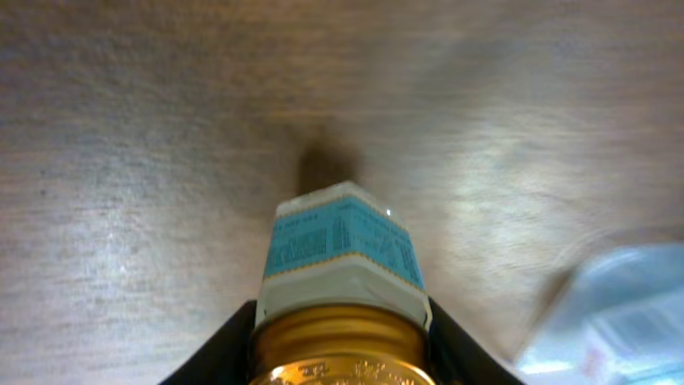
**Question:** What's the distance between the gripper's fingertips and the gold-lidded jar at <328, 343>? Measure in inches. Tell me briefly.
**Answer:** 1.2in away.

